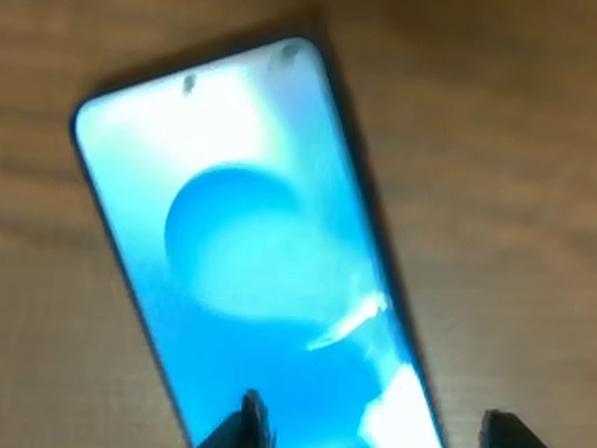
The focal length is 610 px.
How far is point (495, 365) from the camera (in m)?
0.194
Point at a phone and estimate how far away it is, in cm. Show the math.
Position in the image: (216, 140)
Opposite edges: (154, 350), (394, 270)
Size in pixels = √((394 - 154)² + (350 - 270)²) = 253 px
Physical size ≈ 7.5 cm
Depth = focal length · physical size / size in pixels = 610 · 7.5 / 253 = 18.1 cm
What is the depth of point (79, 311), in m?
0.185
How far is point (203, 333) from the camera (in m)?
0.177
